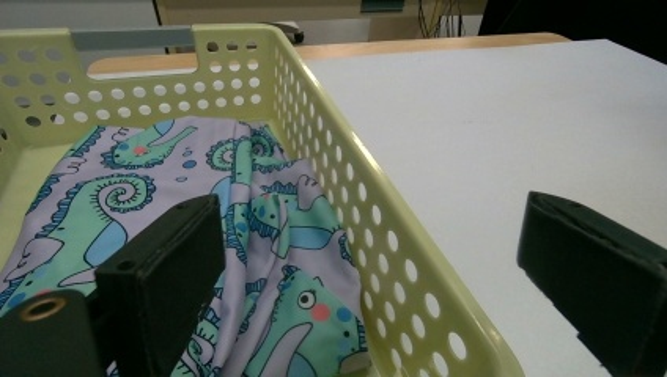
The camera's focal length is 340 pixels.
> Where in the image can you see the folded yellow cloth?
No folded yellow cloth in view, so I can't say.
